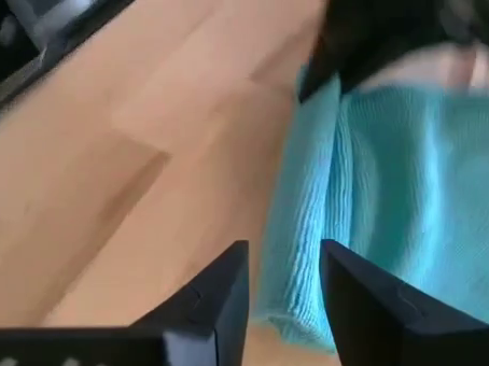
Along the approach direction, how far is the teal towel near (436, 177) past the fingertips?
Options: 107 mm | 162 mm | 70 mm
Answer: 70 mm
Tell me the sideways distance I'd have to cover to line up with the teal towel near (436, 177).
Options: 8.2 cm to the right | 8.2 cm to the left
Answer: 8.2 cm to the right
